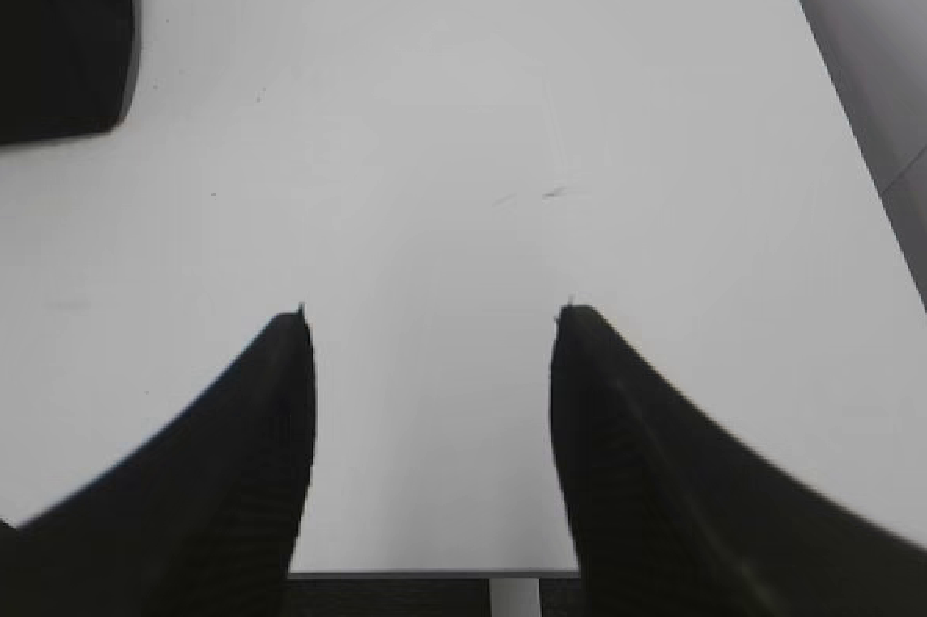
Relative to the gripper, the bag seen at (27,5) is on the left.
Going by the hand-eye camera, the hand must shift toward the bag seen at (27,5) up.
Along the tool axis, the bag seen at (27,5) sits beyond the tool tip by 25 centimetres.
